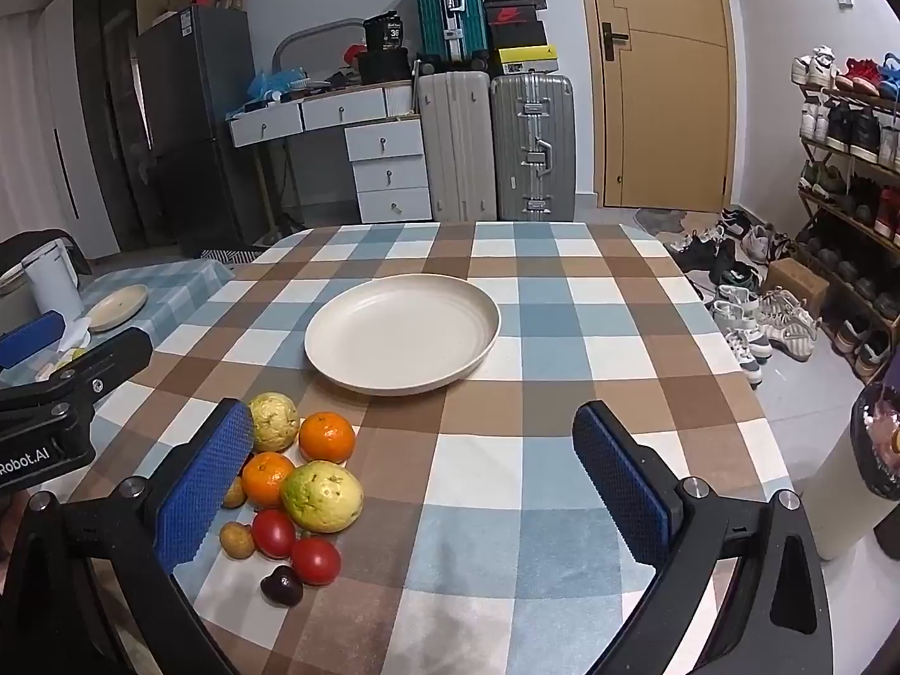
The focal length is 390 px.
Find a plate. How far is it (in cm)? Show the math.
Pixel: (400, 333)
Edges: (305, 334), (497, 334)
Apparent span = 497 − 305 = 192 px
Physical span ≈ 19.5 cm
Depth = focal length × physical span ÷ apparent span = 390 × 19.5 ÷ 192 = 39.6 cm
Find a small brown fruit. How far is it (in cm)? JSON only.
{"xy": [235, 535], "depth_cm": 19.8}
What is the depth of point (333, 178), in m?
2.19
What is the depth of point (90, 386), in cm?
10.3
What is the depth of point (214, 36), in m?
1.52
